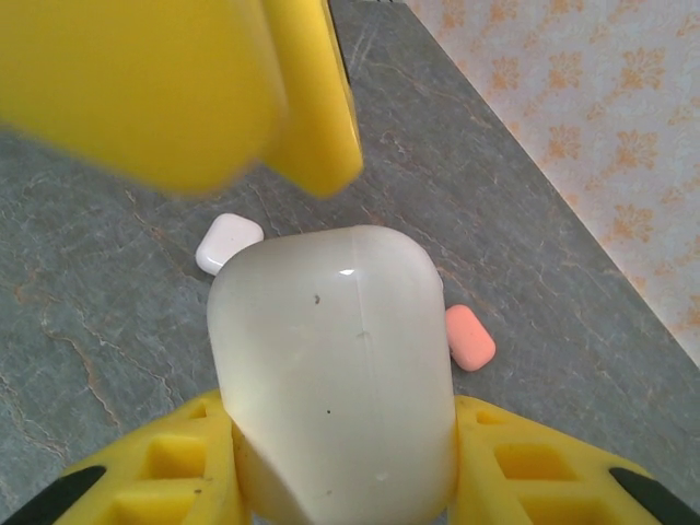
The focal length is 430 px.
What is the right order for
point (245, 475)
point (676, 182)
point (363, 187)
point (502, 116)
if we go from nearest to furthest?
point (245, 475) → point (363, 187) → point (676, 182) → point (502, 116)

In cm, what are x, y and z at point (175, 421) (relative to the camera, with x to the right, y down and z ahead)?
(-3.2, 2.9, 7.6)

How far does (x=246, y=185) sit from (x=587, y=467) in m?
0.390

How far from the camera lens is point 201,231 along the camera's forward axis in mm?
370

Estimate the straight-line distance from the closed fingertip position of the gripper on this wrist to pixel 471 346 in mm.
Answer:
315

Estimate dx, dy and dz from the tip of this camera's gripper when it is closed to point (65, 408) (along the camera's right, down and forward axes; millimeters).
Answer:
(-186, 61, 179)

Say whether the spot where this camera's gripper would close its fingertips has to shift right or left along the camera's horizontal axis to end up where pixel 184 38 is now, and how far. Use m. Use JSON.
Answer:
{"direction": "left", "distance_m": 0.021}

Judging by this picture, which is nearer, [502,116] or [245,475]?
[245,475]

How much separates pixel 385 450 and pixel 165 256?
1.047ft

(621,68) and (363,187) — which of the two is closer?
(363,187)

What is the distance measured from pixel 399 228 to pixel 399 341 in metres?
0.389

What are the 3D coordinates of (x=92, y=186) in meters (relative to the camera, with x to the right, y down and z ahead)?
(-0.220, -0.061, 0.355)

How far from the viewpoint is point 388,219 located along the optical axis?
45.6 centimetres

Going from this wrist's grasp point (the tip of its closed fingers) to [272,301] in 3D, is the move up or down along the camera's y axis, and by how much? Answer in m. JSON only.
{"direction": "up", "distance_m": 0.028}

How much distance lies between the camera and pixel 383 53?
623 millimetres

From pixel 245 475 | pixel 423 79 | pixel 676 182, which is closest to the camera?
pixel 245 475

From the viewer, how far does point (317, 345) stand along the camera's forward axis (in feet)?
0.234

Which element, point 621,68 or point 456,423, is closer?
point 456,423

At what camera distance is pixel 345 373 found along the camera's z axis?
71 millimetres

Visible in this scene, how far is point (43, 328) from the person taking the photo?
0.290 meters

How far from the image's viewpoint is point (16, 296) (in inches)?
11.57

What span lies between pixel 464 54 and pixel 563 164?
0.247m

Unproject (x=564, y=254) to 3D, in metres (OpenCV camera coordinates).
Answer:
(0.265, -0.006, 0.536)

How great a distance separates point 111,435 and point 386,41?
61.4 cm

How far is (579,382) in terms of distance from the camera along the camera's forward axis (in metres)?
0.438

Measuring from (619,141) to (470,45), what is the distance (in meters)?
0.280

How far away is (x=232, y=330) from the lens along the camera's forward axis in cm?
7.4
